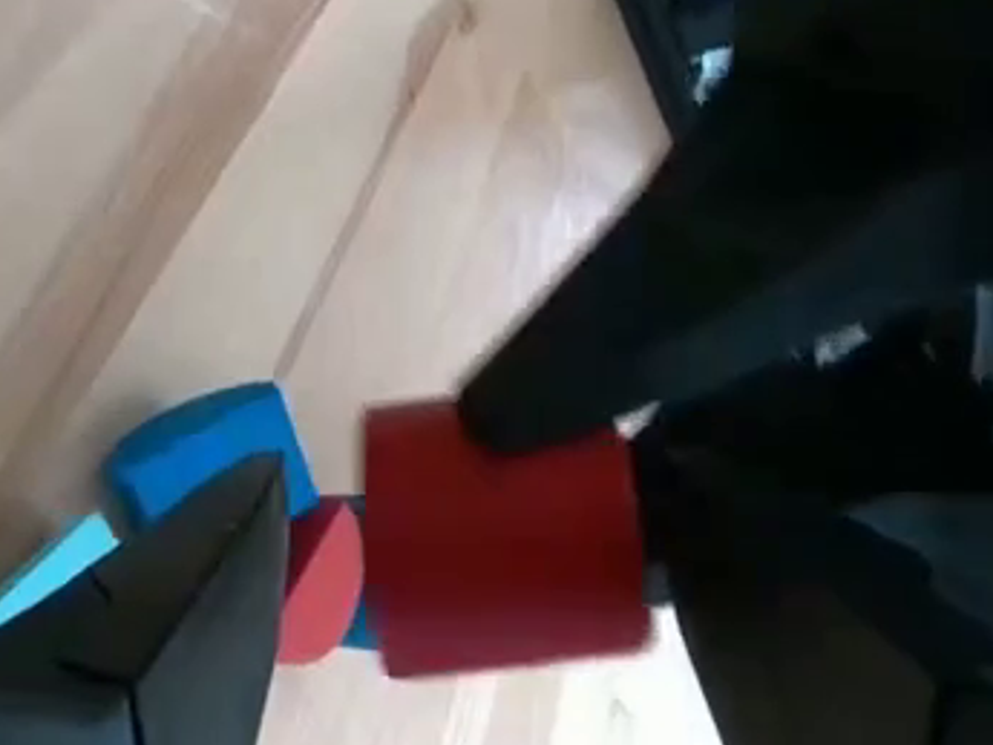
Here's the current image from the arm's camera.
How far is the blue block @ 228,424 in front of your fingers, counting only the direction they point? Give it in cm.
7.8 cm
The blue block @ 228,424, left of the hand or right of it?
left
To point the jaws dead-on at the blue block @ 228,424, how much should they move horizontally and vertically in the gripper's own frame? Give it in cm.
4.0 cm to the left and 3.2 cm down
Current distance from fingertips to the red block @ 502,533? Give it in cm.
1.1 cm
